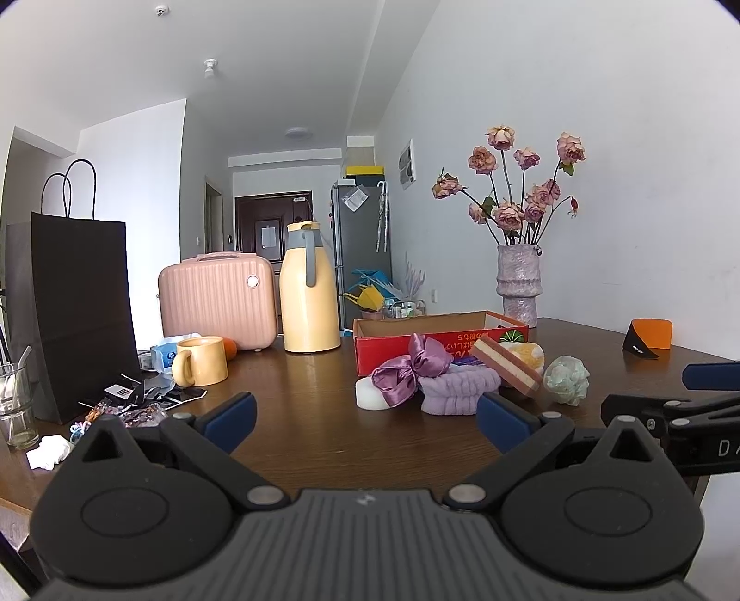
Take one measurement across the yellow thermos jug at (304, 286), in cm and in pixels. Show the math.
Physical size ≈ 13.3 cm
Endpoints: (280, 289), (335, 284)
Size in pixels = √((335 − 280)² + (289 − 284)²) = 55 px
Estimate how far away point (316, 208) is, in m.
4.930
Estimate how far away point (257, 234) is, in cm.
488.1
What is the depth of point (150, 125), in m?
2.477
